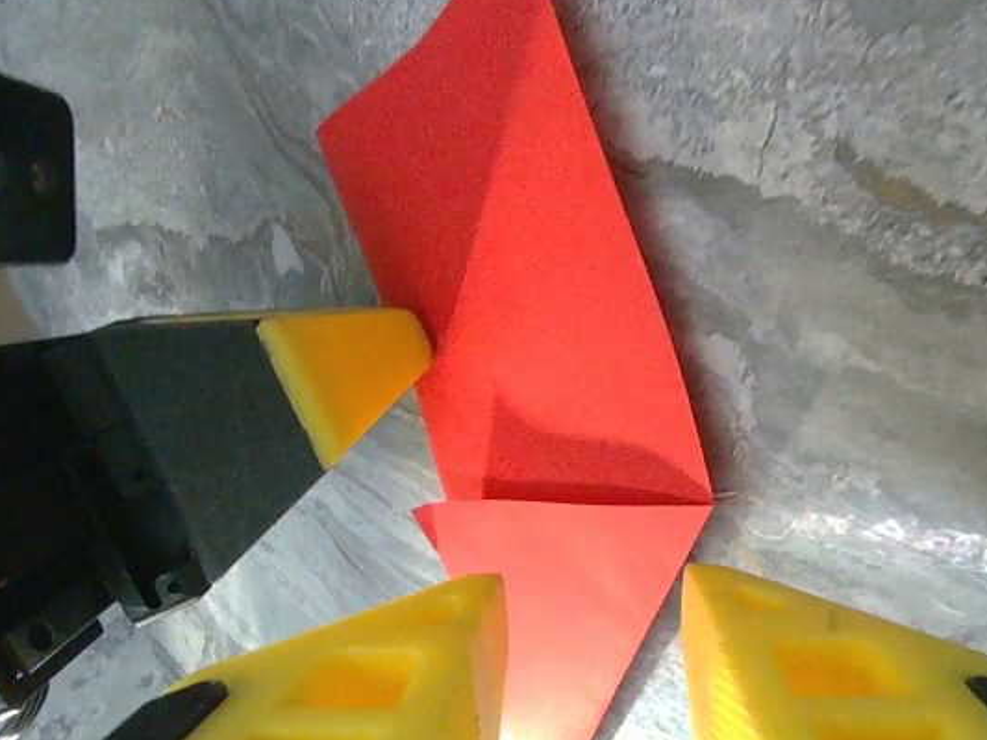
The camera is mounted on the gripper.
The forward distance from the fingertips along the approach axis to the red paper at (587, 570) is 52 mm.
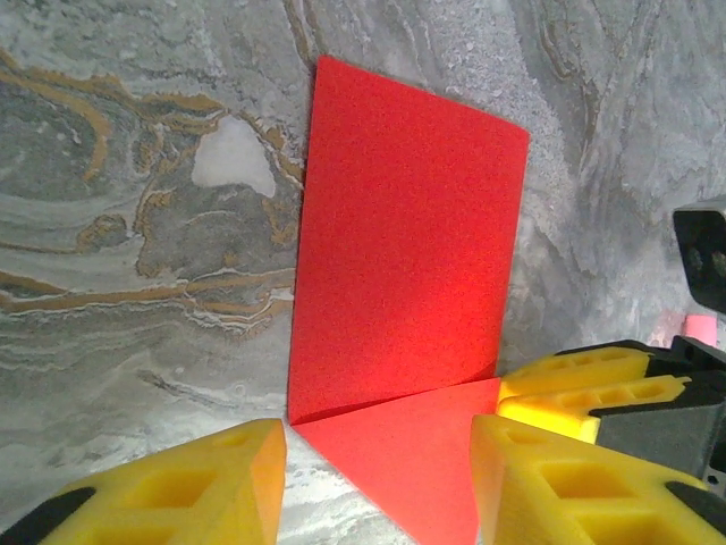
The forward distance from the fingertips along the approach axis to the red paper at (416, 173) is 81 mm.
